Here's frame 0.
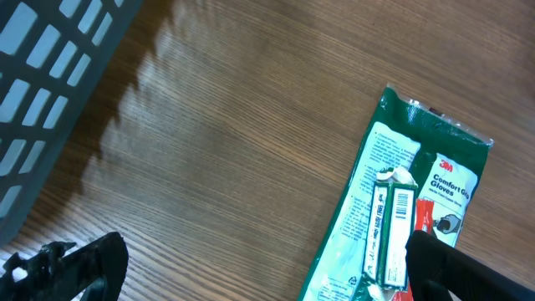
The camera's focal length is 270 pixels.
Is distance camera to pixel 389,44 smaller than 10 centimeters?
no
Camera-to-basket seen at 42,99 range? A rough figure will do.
~20 centimeters
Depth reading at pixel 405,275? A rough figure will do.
~23 centimeters
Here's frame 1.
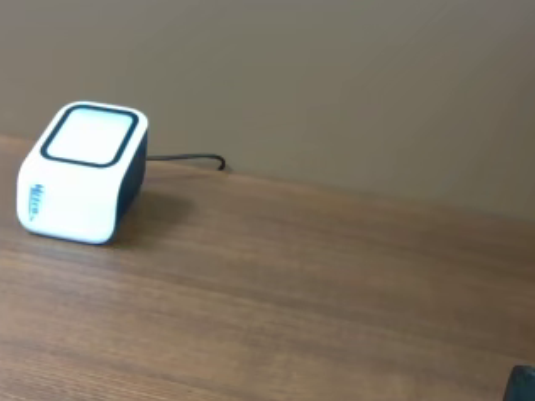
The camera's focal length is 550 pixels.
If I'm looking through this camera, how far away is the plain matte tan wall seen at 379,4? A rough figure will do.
~55 centimeters
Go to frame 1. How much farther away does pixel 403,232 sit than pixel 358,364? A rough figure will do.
~18 centimeters
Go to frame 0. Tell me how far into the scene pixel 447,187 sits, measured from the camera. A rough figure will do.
~27 centimeters
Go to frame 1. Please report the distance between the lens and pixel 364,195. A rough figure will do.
~63 centimeters
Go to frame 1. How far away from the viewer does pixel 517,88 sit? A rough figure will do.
~57 centimeters
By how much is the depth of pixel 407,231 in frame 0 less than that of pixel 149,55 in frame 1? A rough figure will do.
36 centimeters
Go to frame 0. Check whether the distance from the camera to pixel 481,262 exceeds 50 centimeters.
no
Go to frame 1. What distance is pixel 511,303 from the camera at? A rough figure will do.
~47 centimeters
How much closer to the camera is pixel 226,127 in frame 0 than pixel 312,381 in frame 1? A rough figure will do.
9 centimeters
